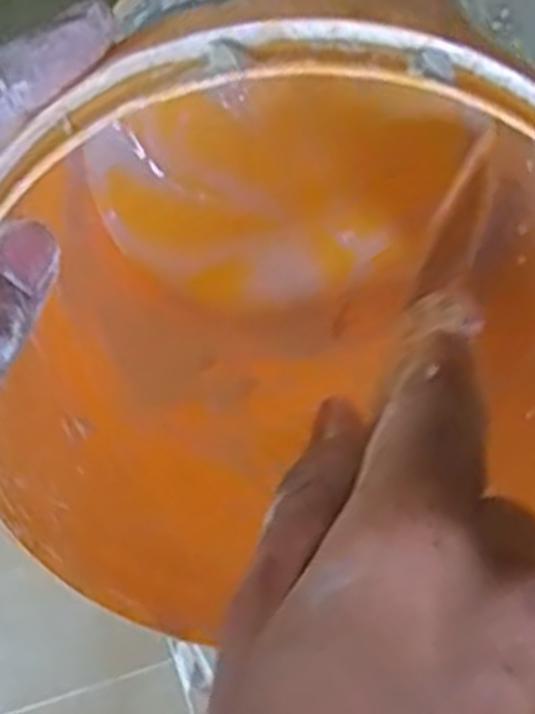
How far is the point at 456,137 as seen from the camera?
35.0 centimetres

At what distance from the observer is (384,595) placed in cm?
15.7

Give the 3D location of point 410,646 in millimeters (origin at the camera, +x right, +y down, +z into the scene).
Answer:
(24, 48, 154)

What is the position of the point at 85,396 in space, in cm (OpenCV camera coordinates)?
(-5.5, 1.3, 29.6)

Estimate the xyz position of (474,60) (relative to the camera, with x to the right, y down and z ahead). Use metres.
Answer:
(0.038, -0.054, 0.188)

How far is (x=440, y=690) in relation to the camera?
153 millimetres

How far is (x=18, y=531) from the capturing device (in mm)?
242

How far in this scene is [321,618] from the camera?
6.35 inches

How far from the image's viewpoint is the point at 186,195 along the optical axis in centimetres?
35.0

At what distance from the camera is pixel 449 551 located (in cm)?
15.6

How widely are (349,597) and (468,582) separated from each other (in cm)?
2.0

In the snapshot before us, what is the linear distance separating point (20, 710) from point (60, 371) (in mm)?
1269

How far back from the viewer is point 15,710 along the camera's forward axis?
1.402m

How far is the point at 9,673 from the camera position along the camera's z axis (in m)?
1.432
